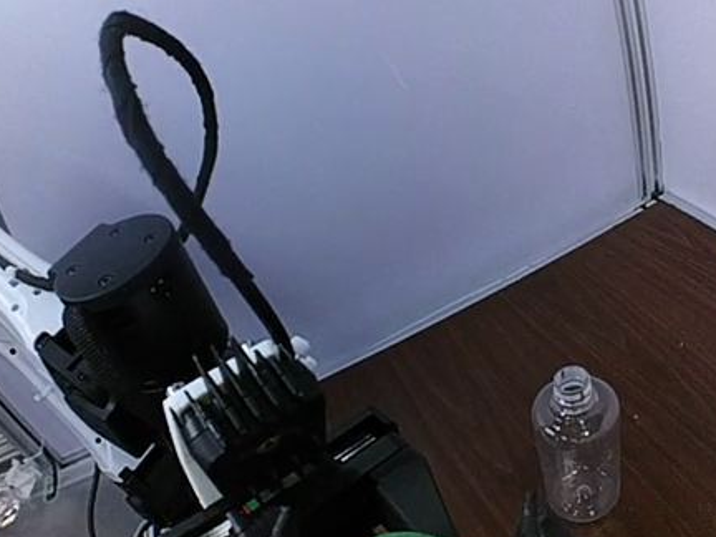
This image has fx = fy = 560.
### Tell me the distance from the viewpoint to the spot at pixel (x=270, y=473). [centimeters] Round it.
That's 17 centimeters.

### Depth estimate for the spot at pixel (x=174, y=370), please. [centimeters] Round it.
It's roughly 22 centimeters from the lens.

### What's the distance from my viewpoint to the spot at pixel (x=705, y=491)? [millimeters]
I'd say 412 millimeters.

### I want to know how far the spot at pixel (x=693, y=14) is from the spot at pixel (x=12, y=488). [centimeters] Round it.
About 114 centimeters.

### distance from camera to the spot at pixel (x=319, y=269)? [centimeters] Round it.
It's about 70 centimeters away.

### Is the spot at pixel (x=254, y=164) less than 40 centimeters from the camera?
No.

